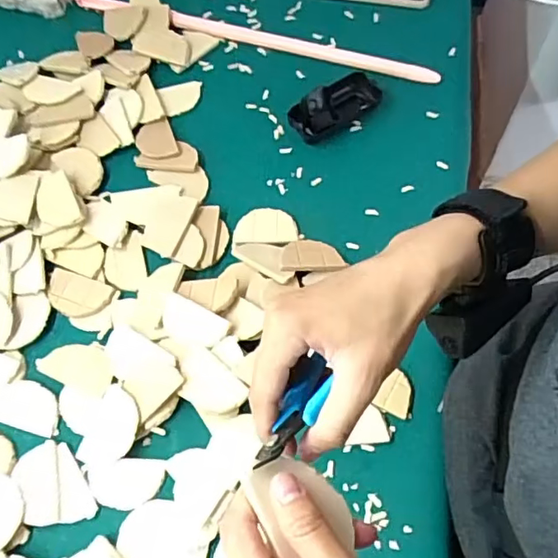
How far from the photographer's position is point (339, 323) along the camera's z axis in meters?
0.265

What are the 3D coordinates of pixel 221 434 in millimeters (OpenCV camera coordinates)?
(-52, 143, 498)

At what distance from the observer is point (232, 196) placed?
2.011ft

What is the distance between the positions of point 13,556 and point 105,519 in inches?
2.93

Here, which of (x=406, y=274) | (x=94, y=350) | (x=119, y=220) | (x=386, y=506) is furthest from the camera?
(x=119, y=220)

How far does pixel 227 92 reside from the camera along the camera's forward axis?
669 mm

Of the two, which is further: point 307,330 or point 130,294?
point 130,294

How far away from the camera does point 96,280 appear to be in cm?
57.4

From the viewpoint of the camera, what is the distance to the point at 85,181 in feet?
2.043

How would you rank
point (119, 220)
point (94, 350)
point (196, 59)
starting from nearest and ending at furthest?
point (94, 350) < point (119, 220) < point (196, 59)

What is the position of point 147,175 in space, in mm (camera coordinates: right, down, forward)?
(-147, -115, 624)

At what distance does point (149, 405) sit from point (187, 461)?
6.1 cm

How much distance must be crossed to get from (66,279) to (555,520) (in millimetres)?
489

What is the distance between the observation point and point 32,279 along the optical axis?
569mm

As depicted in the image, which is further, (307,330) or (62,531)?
(62,531)

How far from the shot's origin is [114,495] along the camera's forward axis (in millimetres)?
491

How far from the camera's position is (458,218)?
297mm

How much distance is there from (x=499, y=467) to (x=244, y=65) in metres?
0.553

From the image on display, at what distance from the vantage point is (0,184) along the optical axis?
0.589 metres

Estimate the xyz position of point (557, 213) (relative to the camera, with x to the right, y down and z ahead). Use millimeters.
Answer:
(163, -39, 306)

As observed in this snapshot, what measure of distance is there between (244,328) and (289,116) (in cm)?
25.6

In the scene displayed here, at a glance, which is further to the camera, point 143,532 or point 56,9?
point 56,9

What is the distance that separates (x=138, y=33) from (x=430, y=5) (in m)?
0.370
